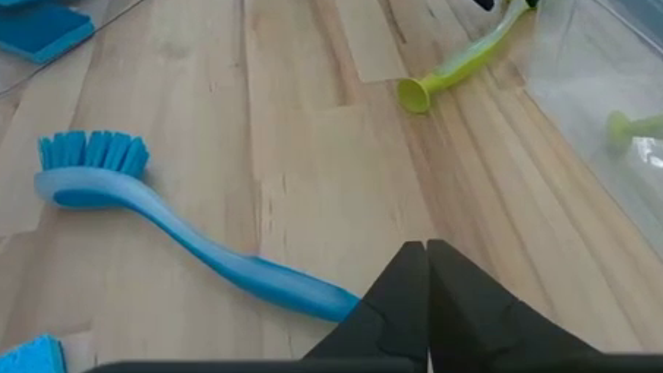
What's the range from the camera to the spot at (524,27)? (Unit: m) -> approximately 0.44 m
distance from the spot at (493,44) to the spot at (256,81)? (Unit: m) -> approximately 0.21 m
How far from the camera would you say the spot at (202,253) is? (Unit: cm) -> approximately 28 cm
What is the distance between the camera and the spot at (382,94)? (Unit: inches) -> approximately 15 in
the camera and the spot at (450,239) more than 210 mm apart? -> yes
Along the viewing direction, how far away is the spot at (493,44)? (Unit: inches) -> approximately 16 in
